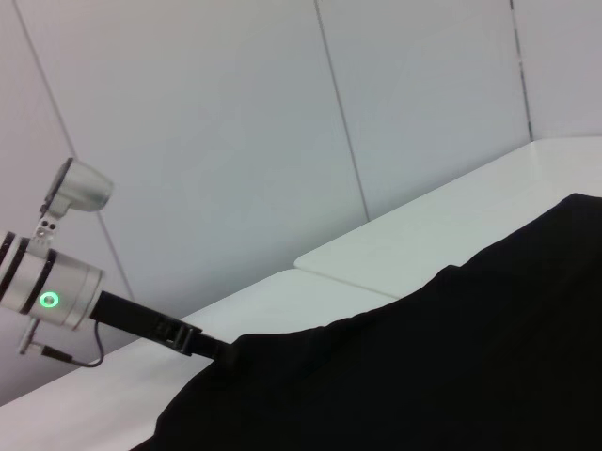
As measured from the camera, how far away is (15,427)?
59.1 centimetres

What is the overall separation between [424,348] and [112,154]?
1.553 ft

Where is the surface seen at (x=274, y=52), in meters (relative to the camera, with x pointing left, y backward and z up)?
(0.047, -0.819, 0.251)

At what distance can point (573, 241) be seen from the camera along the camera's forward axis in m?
0.626

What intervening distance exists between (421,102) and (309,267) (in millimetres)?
365

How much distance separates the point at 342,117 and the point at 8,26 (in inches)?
18.32

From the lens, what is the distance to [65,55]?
0.696 m

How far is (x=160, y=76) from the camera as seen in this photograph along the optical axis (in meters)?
0.752

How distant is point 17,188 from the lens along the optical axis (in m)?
0.698

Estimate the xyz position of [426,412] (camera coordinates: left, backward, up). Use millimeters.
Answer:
(-88, -423, -137)

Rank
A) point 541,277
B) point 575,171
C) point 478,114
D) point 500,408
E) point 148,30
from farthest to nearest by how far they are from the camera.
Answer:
1. point 478,114
2. point 575,171
3. point 148,30
4. point 541,277
5. point 500,408

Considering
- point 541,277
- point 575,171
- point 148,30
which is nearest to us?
point 541,277

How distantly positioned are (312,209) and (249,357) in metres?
0.369

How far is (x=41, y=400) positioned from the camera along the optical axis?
634 mm

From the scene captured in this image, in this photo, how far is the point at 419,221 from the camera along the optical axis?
0.852 meters

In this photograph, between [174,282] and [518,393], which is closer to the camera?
[518,393]

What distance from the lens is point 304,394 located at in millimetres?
484

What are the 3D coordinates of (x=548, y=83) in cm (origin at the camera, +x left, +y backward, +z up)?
(-42.7, -101.7, 25.5)

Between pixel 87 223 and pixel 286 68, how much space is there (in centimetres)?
35.3

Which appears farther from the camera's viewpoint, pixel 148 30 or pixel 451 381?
pixel 148 30

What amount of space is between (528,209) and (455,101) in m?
0.298

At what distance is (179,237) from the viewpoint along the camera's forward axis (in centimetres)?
80.3
